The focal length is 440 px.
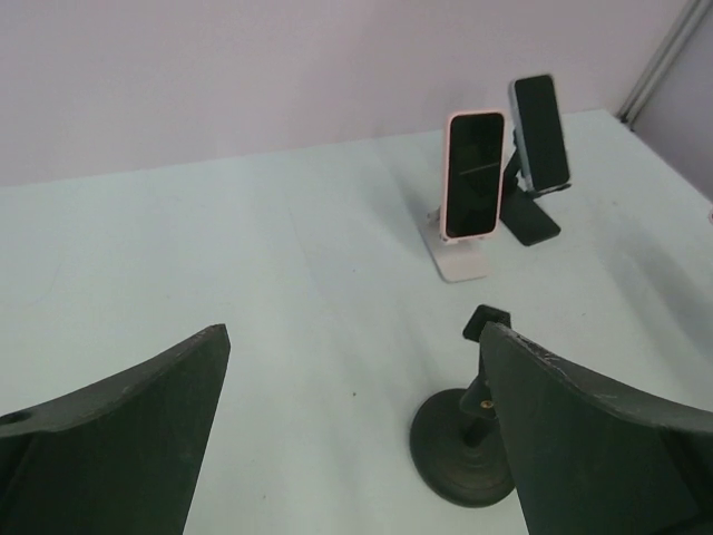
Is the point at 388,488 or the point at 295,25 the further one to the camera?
the point at 295,25

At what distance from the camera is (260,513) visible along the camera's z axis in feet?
1.249

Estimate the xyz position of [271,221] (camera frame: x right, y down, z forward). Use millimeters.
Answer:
(-122, -68, 595)

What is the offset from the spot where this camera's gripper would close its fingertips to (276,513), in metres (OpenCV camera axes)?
(-0.072, 0.197, 0.233)

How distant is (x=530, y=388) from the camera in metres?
0.106

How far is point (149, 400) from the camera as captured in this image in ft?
0.306

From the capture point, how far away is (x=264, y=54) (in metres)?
0.561

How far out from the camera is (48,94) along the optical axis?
1.689ft

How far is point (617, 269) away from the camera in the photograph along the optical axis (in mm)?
599

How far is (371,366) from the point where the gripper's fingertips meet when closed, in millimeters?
339

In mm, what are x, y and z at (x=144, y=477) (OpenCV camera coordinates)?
(-46, 43, 91)

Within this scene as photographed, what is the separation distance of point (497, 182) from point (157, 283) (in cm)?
42.3

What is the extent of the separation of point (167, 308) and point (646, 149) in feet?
2.770

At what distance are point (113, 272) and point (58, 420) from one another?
514 millimetres

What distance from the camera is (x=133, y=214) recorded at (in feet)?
1.898

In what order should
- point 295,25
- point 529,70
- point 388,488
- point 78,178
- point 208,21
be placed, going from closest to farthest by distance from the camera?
point 388,488 < point 208,21 < point 295,25 < point 78,178 < point 529,70

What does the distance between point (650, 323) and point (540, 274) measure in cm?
14.4

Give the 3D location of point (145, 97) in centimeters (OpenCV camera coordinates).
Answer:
(-27.6, -22.3, 55.4)

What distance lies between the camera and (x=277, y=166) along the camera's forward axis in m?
0.664

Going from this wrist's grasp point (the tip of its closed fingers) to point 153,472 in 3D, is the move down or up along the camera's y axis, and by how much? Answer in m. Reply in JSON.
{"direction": "down", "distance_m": 0.026}

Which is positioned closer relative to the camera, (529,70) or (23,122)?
(23,122)

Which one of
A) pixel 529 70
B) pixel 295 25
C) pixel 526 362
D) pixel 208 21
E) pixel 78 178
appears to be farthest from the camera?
pixel 529 70

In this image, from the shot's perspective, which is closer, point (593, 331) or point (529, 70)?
point (593, 331)

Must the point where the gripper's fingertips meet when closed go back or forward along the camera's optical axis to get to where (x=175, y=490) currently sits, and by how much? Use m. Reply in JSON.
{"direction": "back", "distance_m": 0.043}

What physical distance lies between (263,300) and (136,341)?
0.143 metres

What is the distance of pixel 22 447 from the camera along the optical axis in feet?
0.194

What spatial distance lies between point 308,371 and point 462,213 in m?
0.258
